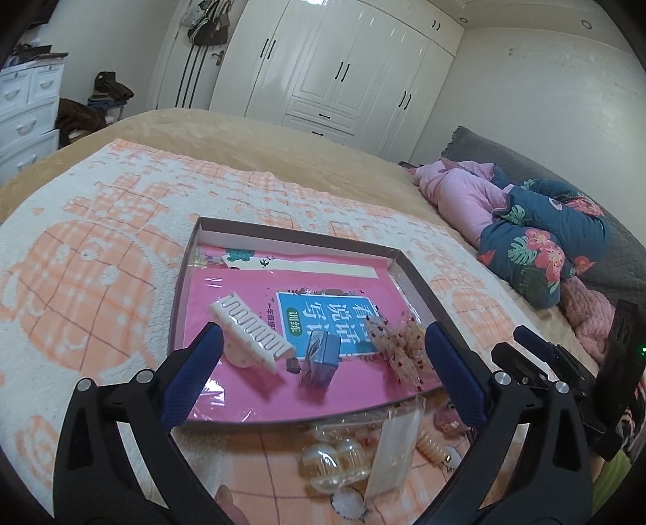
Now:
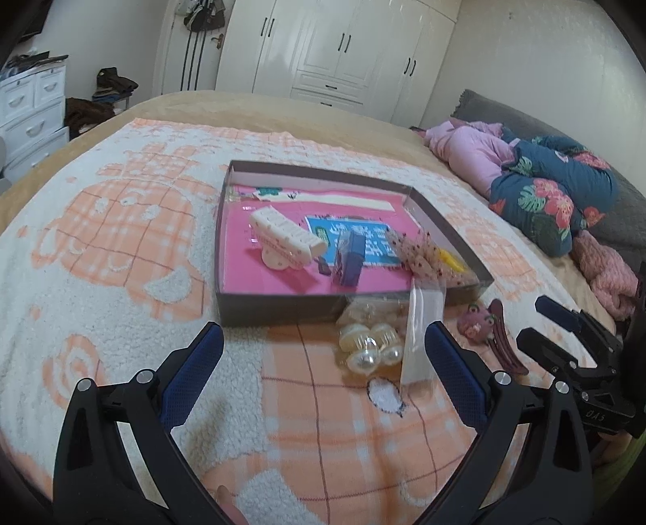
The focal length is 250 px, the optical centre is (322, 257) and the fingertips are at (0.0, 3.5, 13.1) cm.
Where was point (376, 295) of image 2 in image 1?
[346, 415]
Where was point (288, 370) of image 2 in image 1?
[249, 483]
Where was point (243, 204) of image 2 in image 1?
[208, 275]
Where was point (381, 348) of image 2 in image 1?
[346, 470]
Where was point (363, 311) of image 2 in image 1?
[330, 435]
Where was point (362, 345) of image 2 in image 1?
[325, 470]
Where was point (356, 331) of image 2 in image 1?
[320, 455]
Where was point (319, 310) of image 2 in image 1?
[282, 427]
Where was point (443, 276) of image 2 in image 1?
[424, 372]
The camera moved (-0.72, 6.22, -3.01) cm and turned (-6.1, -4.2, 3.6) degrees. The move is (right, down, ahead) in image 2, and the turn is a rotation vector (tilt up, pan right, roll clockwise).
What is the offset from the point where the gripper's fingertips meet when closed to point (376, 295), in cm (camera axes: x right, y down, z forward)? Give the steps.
In image 1: (346, 415)
Lens distortion: too large to triangulate
Depth ≈ 18.0 cm
Right of the camera = (x - centre x) × depth / focal length = (376 - 322) × 18.0 / 250 = 3.9 cm
Down from the camera = (y - centre y) × depth / focal length = (295 - 257) × 18.0 / 250 = 2.7 cm
Offset = (right, down, depth) - fingertips = (3.9, 2.7, 18.0) - (0.0, 3.5, 13.1) = (3.9, -0.8, 4.9) cm
Between the fingers? no
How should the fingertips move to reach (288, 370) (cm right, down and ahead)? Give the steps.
In image 1: (249, 483)
Lens distortion: too large to triangulate
Depth ≈ 15.6 cm
Right of the camera ≈ -2.3 cm
Down from the camera ≈ 7.7 cm
Offset = (right, down, depth) - fingertips = (-2.3, 7.7, 15.6) - (0.0, 3.5, 13.1) = (-2.3, 4.2, 2.5) cm
Between the fingers? no
